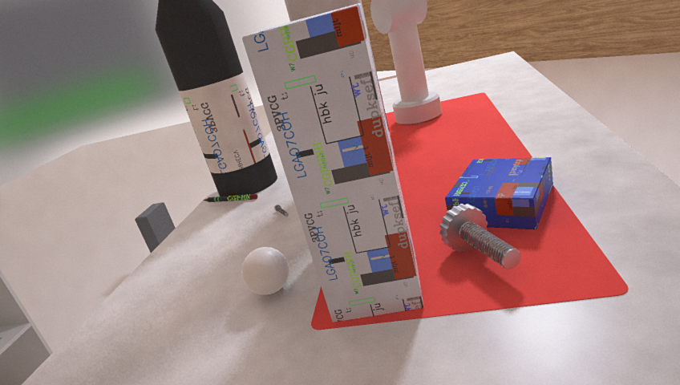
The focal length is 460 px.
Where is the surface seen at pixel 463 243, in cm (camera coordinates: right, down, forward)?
(9.9, 4.1, 36.7)

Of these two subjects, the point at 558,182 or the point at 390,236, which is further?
the point at 558,182

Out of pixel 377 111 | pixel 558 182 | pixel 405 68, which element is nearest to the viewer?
pixel 377 111

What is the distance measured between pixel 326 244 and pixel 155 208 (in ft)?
5.451

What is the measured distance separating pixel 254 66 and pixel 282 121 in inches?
1.37

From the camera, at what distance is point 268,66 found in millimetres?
260

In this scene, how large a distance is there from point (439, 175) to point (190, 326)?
311mm

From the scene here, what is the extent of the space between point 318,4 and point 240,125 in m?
0.186

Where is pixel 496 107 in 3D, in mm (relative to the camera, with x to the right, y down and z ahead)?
(244, -132, 708)

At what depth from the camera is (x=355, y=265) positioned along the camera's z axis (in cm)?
31.0

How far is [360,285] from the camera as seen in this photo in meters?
0.317

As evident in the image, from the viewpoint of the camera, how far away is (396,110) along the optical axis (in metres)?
0.739

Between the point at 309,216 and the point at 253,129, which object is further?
the point at 253,129

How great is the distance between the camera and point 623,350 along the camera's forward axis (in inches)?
9.83

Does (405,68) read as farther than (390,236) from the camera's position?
Yes

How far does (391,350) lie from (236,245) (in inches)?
9.89

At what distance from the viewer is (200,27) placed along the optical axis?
545 millimetres

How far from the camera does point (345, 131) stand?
27.3cm

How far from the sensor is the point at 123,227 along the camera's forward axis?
264.3 cm

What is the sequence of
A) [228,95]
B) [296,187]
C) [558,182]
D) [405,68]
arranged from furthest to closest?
[405,68]
[228,95]
[558,182]
[296,187]

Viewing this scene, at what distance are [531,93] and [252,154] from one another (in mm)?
455

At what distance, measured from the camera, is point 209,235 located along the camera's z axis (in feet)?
1.756

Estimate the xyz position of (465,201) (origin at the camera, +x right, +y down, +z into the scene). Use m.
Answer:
(0.109, 0.008, 0.397)
